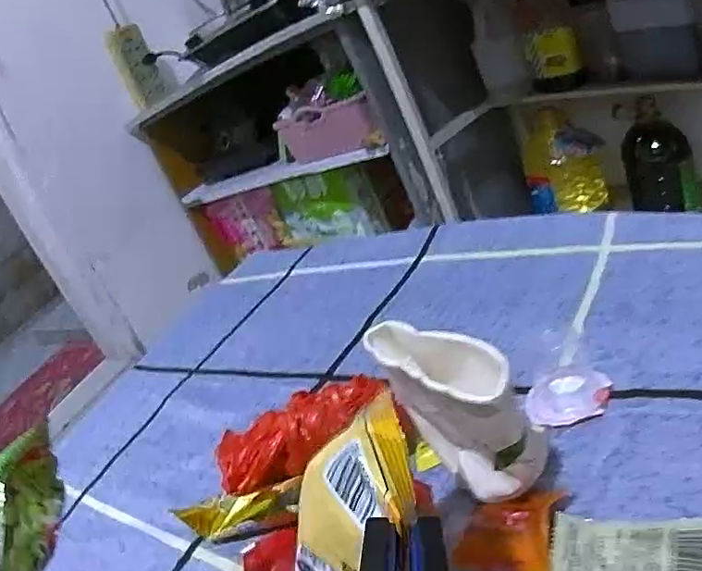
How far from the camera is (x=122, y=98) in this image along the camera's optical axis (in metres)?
1.294

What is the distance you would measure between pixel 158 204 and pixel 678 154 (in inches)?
47.37

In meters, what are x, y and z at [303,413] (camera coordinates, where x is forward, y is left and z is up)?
(0.292, 0.025, -0.066)

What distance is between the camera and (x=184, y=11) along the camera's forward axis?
144.0cm

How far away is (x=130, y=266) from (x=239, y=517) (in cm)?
119.8

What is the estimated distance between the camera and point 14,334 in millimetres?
3344

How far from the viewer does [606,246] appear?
39.6 cm

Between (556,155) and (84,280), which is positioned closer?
(556,155)

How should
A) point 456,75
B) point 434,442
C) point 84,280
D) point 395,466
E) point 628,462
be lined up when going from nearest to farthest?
1. point 395,466
2. point 628,462
3. point 434,442
4. point 456,75
5. point 84,280

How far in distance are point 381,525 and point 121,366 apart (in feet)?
4.684

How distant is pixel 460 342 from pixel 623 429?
0.102 meters

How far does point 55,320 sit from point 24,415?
1.120m

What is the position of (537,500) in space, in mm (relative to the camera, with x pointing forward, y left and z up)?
(226, -81, -92)

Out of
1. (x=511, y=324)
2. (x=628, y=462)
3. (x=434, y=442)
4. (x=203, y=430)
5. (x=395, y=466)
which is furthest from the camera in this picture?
(x=203, y=430)

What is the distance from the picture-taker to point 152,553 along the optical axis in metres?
0.309

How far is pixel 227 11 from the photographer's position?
115.1 centimetres

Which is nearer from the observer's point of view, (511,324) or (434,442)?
(434,442)

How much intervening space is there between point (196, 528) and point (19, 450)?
157mm

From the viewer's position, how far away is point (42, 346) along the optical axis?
263.6 centimetres

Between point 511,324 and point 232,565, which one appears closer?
point 232,565

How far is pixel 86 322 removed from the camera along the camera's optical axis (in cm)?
140.0

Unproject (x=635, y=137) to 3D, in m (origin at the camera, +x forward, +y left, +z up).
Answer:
(1.024, -0.559, 0.322)

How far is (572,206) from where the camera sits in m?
1.157
